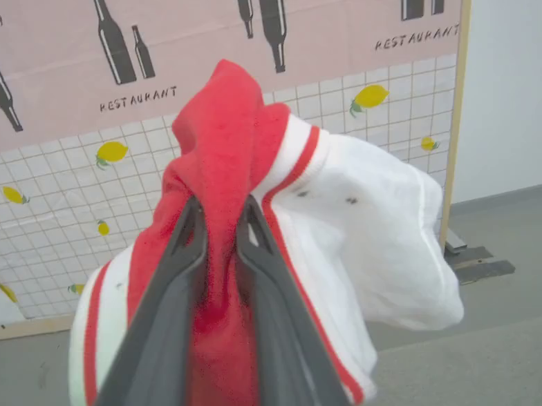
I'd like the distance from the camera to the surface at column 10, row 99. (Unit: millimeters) 617mm
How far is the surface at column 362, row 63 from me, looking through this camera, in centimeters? 73.0cm
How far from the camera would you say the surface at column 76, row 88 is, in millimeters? 636mm
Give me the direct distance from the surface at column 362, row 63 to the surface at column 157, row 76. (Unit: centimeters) 42.9cm
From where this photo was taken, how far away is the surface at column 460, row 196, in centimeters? 119.2cm
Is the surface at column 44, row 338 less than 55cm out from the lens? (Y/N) N
